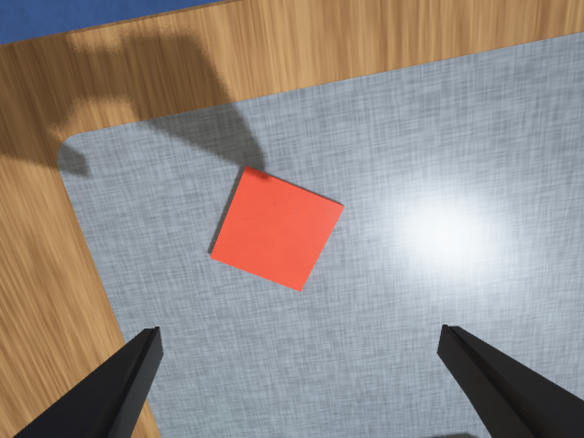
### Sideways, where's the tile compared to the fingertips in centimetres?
left by 0.4 cm

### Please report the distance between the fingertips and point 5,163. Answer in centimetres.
approx. 17.9 cm

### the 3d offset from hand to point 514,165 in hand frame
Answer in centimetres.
right by 11.9 cm, then up by 3.8 cm, then forward by 8.4 cm

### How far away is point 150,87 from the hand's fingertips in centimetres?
approx. 13.4 cm

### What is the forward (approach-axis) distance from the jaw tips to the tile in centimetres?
approx. 8.2 cm

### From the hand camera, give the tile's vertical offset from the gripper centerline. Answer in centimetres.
up by 0.3 cm

